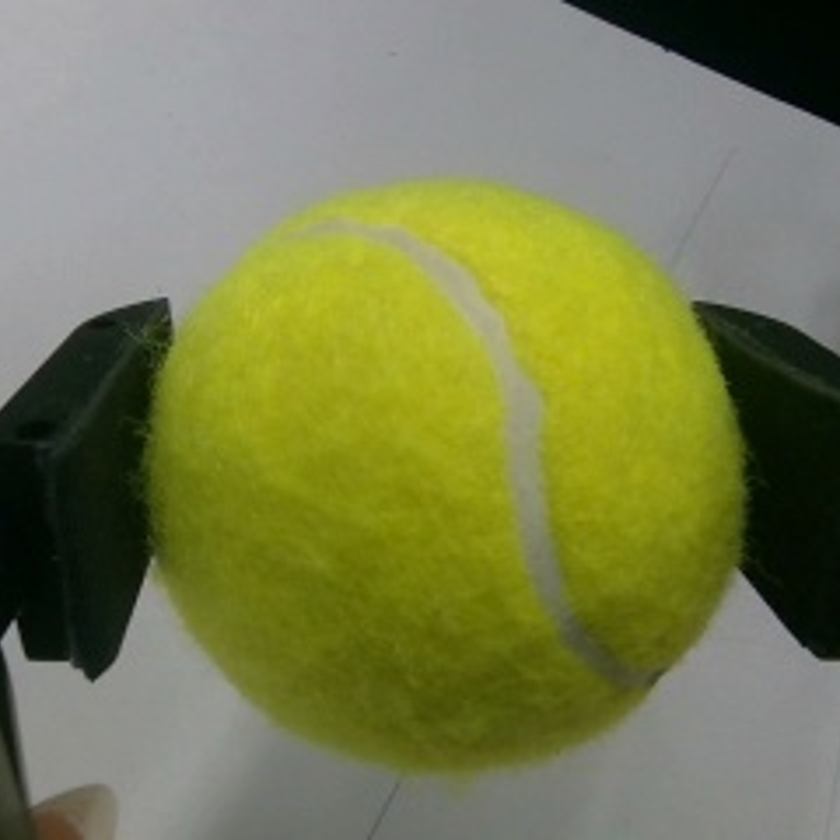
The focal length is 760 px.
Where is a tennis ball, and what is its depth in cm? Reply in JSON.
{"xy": [446, 460], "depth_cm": 7.1}
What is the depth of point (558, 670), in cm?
7.4
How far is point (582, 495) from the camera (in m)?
0.072
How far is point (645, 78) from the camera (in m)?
0.369
